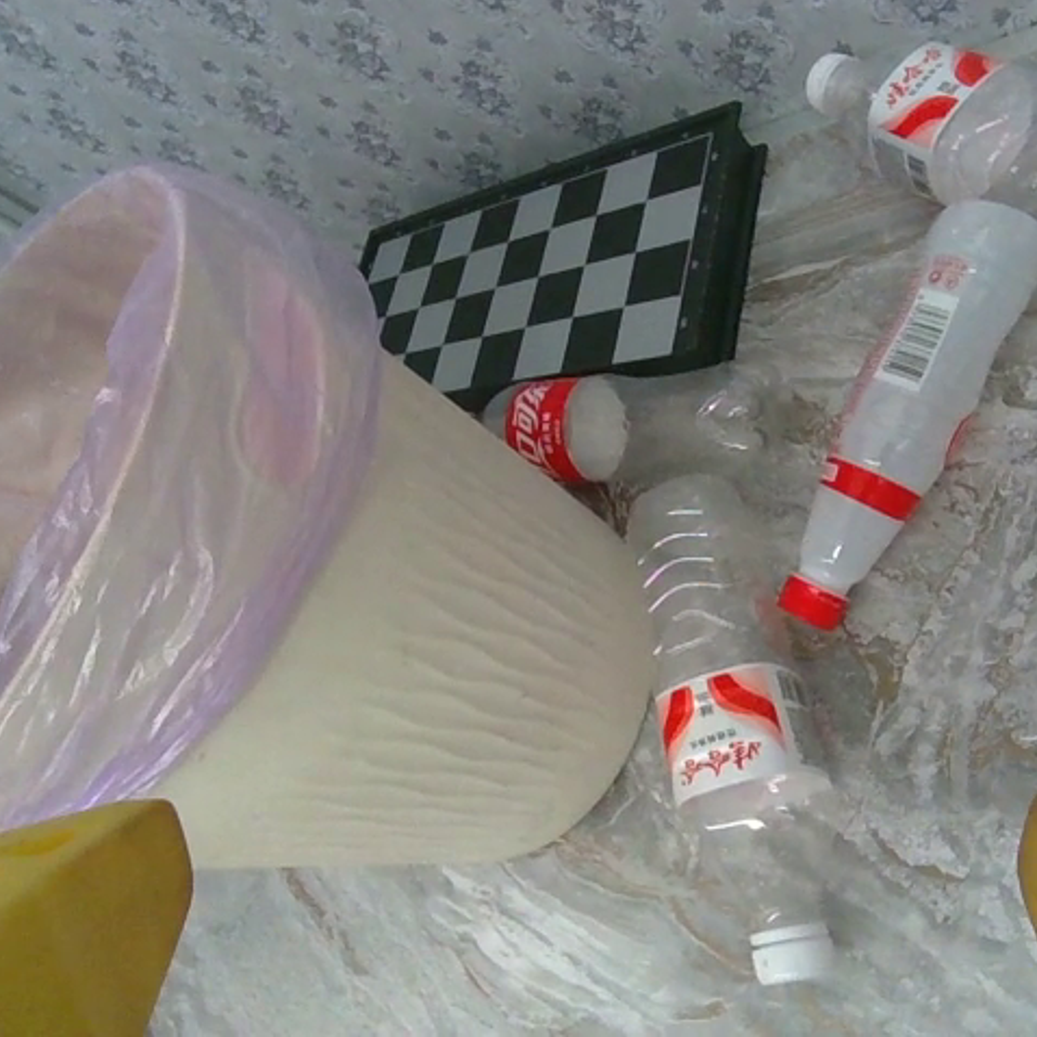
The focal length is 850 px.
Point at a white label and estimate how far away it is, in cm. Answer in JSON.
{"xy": [736, 723], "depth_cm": 35.2}
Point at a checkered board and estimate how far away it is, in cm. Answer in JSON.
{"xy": [602, 261], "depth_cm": 54.4}
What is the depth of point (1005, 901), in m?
0.33
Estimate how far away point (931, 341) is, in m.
0.37
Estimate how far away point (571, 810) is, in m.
0.43
